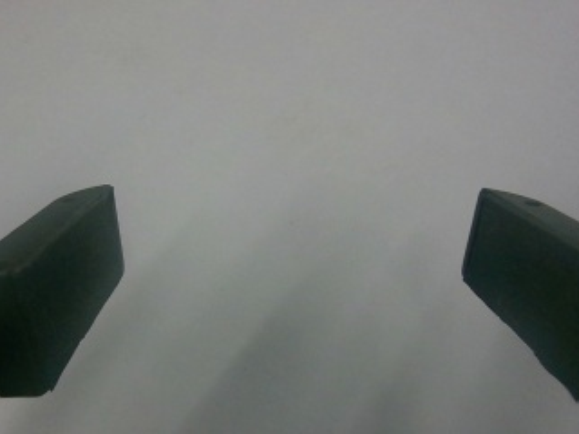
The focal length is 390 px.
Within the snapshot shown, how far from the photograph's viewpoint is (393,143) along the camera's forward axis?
17.7 centimetres

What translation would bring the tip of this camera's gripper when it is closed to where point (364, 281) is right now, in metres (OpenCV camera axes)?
(0.028, 0.027, 0.032)

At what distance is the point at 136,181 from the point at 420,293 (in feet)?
0.422

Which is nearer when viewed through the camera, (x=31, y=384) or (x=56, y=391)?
(x=31, y=384)

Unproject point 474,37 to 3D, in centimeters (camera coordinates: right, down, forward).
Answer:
(10.0, -9.8, 21.9)

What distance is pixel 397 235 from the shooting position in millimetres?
149

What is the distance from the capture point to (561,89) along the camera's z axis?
0.617 ft

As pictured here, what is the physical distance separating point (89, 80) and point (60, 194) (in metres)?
0.090

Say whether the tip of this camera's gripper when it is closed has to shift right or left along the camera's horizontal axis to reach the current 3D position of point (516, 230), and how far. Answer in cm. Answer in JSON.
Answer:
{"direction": "right", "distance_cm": 4.8}

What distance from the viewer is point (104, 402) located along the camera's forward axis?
0.121 metres

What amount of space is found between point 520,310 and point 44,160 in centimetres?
20.8

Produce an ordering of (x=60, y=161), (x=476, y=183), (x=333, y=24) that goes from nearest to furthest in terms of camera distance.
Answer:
(x=476, y=183) → (x=60, y=161) → (x=333, y=24)

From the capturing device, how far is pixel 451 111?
0.186 m

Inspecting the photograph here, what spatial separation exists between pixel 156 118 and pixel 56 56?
0.108 m

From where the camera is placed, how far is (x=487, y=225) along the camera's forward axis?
0.299 feet

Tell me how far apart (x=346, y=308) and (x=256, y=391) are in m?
0.040

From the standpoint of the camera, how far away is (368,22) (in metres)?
0.236

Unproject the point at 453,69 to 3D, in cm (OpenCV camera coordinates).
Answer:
(8.3, -7.5, 20.4)

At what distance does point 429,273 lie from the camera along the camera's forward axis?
5.48 inches

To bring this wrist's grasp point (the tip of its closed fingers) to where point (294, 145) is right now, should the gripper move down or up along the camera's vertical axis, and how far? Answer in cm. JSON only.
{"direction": "up", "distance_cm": 2.8}

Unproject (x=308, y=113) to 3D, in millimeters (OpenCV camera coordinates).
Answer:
(9, -51, 194)

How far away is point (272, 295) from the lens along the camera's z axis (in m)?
0.139

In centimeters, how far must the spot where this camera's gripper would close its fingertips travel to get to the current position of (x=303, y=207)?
5.3

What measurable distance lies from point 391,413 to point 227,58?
199 millimetres

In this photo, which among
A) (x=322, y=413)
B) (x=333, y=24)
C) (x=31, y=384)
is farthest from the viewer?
(x=333, y=24)

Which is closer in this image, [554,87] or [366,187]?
[366,187]

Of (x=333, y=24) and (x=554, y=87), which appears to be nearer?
(x=554, y=87)
